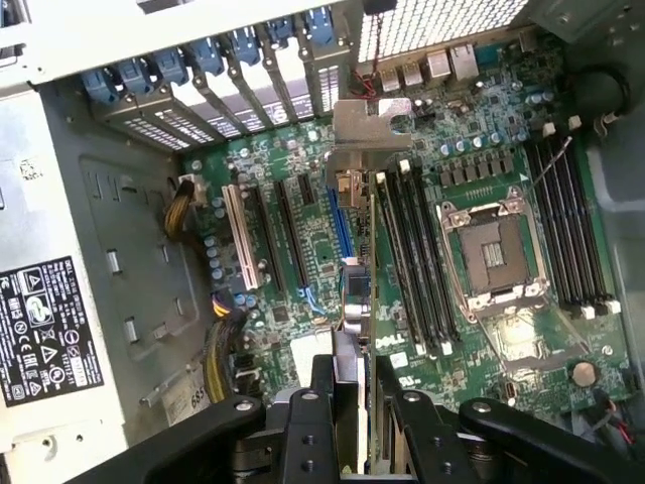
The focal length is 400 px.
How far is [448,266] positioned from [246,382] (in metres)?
0.193

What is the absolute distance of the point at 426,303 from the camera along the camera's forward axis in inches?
12.76

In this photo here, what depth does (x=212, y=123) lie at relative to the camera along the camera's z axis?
0.922 feet

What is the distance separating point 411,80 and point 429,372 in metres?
0.235

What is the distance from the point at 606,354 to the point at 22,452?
1.319 feet

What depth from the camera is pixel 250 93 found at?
0.802 ft

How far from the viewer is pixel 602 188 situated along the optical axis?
1.025 feet

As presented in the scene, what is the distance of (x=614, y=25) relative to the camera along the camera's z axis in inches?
9.85

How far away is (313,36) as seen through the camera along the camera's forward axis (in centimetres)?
20.5

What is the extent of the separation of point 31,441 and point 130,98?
0.601 feet

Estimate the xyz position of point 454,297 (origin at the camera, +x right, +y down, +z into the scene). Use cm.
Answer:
(10.8, 4.2, 32.5)

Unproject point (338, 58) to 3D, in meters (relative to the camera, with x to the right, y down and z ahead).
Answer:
(0.009, -0.106, 0.222)

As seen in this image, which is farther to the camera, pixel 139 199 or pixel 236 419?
pixel 139 199

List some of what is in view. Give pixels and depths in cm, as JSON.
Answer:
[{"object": "green motherboard", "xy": [302, 161], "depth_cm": 32.7}, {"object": "gpu", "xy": [356, 292], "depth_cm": 14.5}, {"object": "empty CPU socket", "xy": [494, 252], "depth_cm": 32.2}]

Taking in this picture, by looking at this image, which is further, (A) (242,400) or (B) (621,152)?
(B) (621,152)

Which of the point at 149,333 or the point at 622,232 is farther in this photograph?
the point at 622,232

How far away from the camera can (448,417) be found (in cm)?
10.6

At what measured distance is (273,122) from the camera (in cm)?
31.3
